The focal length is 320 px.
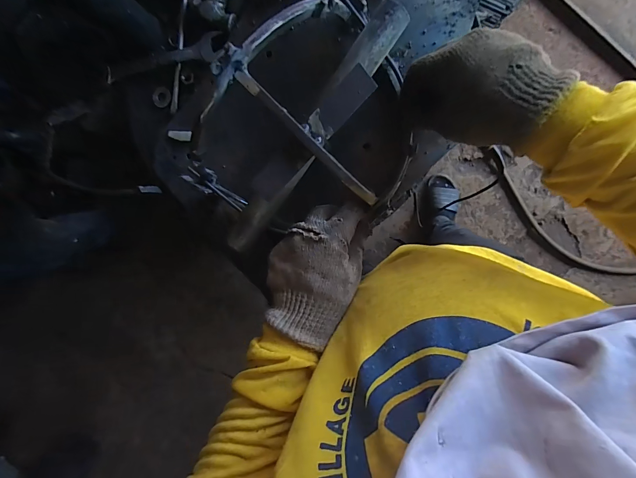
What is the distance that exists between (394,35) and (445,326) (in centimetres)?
26.8

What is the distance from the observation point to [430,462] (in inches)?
5.61

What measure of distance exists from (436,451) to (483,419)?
0.100ft

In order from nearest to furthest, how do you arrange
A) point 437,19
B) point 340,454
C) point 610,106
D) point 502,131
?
point 340,454, point 610,106, point 502,131, point 437,19

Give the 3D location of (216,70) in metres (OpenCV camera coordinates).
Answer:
(-0.084, -0.140, 0.267)

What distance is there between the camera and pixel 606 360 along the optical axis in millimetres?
159

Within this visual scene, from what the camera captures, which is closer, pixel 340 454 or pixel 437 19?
pixel 340 454

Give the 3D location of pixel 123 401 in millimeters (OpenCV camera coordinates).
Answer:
(-902, 756, 1496)

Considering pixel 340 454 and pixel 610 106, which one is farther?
pixel 610 106

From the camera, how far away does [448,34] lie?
341mm

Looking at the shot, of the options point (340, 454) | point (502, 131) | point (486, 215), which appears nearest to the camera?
point (340, 454)

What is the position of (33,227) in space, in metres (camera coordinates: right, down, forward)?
(-1.121, -0.044, 1.273)

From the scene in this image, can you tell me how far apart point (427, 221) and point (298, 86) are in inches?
32.51

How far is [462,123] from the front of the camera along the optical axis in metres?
0.281

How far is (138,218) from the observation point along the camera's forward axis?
1299mm

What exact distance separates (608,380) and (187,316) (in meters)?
1.525

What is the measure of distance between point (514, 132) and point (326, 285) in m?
0.198

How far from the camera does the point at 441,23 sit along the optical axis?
1.119 ft

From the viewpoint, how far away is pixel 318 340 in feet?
0.958

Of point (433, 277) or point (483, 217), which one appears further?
point (483, 217)

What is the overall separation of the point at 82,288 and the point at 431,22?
1583mm

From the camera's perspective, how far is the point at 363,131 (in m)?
0.372

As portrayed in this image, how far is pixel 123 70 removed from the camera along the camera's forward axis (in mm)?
437
